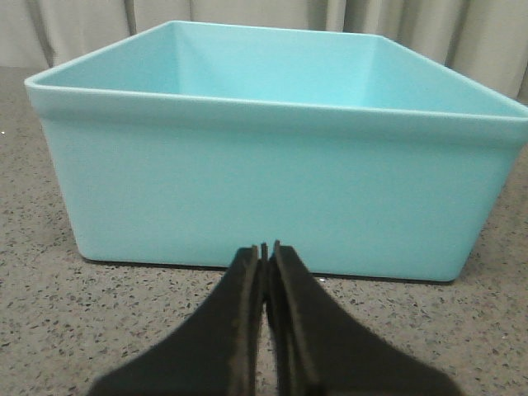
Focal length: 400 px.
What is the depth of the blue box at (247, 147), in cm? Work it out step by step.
Actual size: about 21.8 cm
Edge pixels: (45, 135), (512, 163)
Size in the image = sqrt((512 - 45)^2 + (163 - 135)^2) = 468 px
Depth = focal length * actual size / size in the image = 400 * 21.8 / 468 = 18.6 cm
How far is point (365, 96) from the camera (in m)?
0.472
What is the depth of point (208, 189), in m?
0.203
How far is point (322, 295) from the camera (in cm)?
8.9
